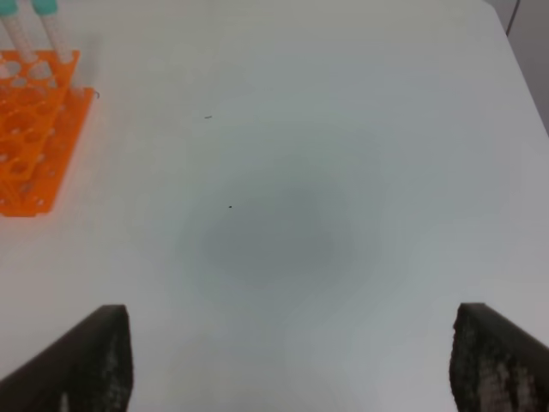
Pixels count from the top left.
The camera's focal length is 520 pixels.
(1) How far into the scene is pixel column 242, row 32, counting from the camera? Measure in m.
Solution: I'd estimate 0.640 m.
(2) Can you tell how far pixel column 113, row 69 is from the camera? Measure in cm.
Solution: About 59.5 cm from the camera.
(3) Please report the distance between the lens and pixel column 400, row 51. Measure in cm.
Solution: Approximately 61.0 cm.
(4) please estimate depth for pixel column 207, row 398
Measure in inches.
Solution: It's 14.1 in away.
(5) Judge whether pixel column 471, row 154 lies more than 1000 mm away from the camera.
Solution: no
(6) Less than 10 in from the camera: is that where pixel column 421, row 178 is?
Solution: no
